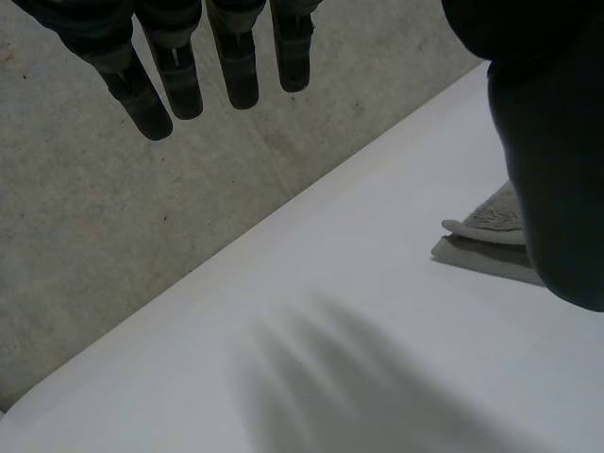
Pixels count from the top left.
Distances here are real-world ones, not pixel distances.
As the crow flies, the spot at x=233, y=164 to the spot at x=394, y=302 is 46.6 cm.
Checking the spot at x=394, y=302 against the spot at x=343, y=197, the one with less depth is the spot at x=394, y=302.
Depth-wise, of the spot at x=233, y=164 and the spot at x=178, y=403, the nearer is the spot at x=178, y=403.
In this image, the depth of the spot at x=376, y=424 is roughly 18.3 cm.
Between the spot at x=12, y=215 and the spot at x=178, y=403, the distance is 43.6 cm.
